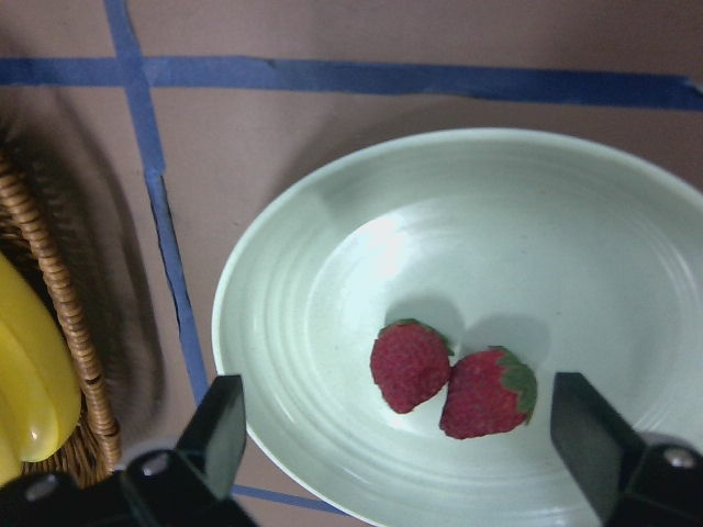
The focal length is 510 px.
Does the point at (629, 23) sit beyond the 3 inches mark from the camera?
Answer:
yes
the depth at the point at (164, 373)?
Answer:
10.1 inches
How far from the camera would you say the point at (684, 101) is?
Answer:
5.7 inches
What's the distance to the point at (312, 400) from the camera position?
Answer:
9.0 inches
How far does the point at (537, 232) lie from the point of view of this shot?
Answer:
6.6 inches
What's the depth to the point at (589, 321)?
Answer:
7.2 inches
Tell me how far into the scene the point at (378, 304) sits, measured from the camera.
Answer:
7.7 inches
